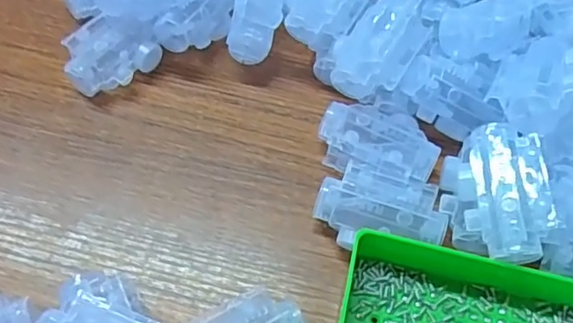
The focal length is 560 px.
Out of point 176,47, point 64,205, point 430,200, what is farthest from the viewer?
point 176,47

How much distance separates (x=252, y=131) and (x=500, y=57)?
0.152 meters

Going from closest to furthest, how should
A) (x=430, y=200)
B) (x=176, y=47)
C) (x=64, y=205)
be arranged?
(x=430, y=200), (x=64, y=205), (x=176, y=47)

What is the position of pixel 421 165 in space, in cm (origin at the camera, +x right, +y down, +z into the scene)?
(7.7, 0.3, 31.7)

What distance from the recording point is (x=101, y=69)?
349mm

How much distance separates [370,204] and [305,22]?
0.405ft

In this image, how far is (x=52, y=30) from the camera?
1.296ft

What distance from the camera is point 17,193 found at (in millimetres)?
326

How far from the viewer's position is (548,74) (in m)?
0.285

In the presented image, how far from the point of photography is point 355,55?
316 millimetres

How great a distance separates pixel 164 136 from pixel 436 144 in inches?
6.51

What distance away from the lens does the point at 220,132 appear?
34.9 cm

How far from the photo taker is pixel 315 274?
11.86 inches

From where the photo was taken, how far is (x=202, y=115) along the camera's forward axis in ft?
1.171

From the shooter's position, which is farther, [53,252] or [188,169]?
[188,169]

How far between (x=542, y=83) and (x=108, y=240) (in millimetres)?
244

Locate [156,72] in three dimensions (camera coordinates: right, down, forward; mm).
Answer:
(-87, -60, 375)

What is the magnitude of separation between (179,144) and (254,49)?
2.99 inches

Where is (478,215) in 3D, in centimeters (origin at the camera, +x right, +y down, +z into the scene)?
(9.4, 2.6, 27.4)

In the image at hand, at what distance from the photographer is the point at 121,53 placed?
1.161ft

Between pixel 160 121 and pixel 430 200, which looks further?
pixel 160 121

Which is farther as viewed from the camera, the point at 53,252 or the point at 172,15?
the point at 172,15
